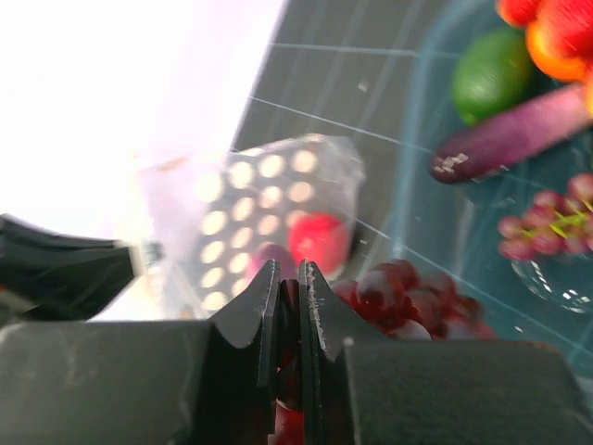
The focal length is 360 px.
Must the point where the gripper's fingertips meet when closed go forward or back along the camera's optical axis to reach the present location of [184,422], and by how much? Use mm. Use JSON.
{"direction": "back", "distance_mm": 115}

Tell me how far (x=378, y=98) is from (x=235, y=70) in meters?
0.395

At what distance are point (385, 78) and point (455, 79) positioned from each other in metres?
0.146

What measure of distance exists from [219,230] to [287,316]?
0.270m

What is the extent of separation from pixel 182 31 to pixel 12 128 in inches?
13.17

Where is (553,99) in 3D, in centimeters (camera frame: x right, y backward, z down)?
(20.2, -28.3, -9.6)

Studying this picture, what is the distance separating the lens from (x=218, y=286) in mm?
397

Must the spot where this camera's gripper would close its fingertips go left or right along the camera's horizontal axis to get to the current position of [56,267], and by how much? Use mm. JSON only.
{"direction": "left", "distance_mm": 181}

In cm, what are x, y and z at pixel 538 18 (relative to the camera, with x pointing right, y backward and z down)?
(16.3, -24.3, -13.8)

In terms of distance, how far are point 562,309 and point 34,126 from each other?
76.8cm

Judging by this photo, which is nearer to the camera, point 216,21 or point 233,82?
point 216,21

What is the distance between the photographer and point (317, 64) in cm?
58.3

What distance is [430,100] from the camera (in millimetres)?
415

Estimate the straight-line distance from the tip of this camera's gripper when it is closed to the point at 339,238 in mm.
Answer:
285

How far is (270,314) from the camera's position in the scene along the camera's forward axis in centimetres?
8.8

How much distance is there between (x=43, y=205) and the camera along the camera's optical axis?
2.175ft

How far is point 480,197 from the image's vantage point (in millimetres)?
353

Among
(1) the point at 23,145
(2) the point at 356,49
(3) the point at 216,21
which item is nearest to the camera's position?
(2) the point at 356,49

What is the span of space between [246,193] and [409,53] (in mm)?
273

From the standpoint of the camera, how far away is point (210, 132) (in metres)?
0.779

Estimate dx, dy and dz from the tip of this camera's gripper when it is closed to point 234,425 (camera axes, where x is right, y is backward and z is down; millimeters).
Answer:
(-7, 92, 15)

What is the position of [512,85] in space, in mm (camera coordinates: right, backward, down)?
(182, -305, -116)

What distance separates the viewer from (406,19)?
0.462m

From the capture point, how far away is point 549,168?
0.312 metres

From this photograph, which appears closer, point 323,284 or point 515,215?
point 323,284

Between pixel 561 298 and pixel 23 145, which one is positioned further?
pixel 23 145

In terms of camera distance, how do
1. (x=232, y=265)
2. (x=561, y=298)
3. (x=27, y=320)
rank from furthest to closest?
(x=232, y=265) → (x=561, y=298) → (x=27, y=320)
